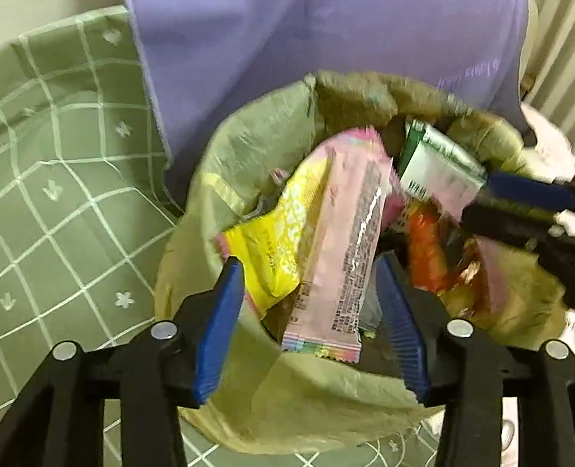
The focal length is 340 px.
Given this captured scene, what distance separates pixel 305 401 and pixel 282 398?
13mm

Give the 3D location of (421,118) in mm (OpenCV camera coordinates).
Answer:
(98, -83, 227)

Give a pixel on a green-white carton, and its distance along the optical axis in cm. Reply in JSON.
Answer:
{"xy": [435, 162], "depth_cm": 21.6}

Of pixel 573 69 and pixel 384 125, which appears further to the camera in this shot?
pixel 573 69

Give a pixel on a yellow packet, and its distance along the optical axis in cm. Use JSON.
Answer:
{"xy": [278, 240], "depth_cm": 16.4}

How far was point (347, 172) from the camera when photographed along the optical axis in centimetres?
18.0

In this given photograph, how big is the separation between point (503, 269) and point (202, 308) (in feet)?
0.548

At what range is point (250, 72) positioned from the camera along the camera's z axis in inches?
9.83

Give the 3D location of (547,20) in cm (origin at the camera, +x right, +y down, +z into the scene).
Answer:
(135.5, -105.3, 113.7)

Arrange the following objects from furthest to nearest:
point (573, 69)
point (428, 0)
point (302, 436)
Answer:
point (573, 69)
point (428, 0)
point (302, 436)

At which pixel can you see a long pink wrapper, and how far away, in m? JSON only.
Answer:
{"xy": [345, 251], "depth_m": 0.167}

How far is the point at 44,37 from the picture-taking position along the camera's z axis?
0.177 m

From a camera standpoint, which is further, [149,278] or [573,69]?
[573,69]

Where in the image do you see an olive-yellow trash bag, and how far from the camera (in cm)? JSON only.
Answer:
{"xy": [256, 407], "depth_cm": 16.9}

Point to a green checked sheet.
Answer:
(5, 189)

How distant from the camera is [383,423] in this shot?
0.156m

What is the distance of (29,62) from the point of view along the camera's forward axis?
0.187 metres

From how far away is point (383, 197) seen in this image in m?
0.184

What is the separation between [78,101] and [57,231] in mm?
116

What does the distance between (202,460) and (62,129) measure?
0.271m

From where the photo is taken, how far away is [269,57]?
24.9 centimetres

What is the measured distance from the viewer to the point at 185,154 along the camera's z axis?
10.40 inches
